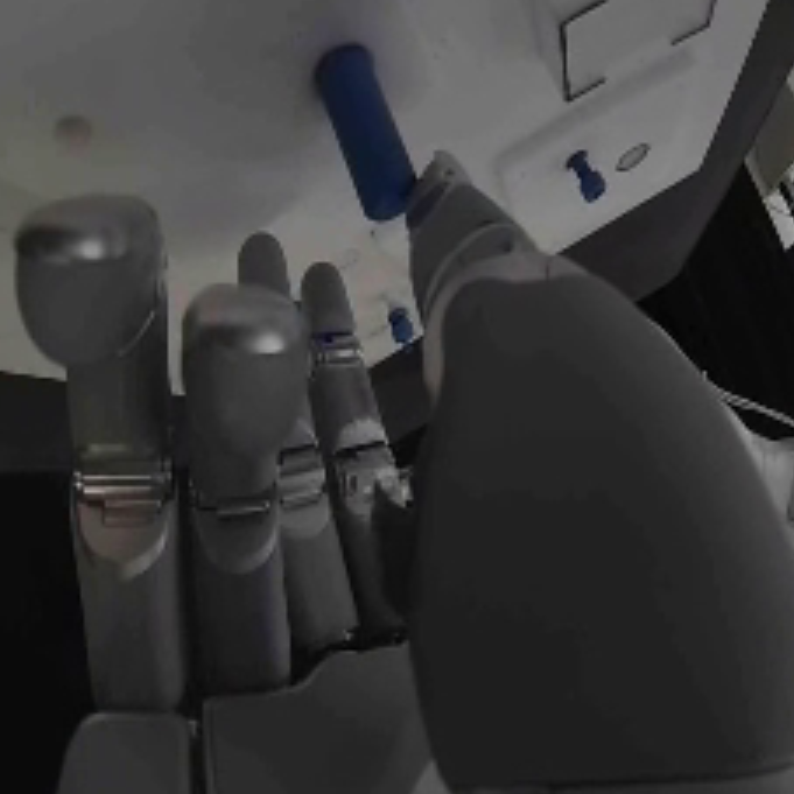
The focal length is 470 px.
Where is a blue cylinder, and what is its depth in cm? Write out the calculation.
Position in the image: (383, 173)
Endpoints: (337, 52), (398, 216)
Apparent size = √((398 − 337)² + (216 − 52)²) = 175 px
Real size ≈ 4.1 cm
Distance = focal length × real size ÷ apparent size = 470 × 4.1 ÷ 175 = 11.0 cm
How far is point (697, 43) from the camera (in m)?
0.192
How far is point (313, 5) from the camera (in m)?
0.099
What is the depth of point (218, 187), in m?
0.134
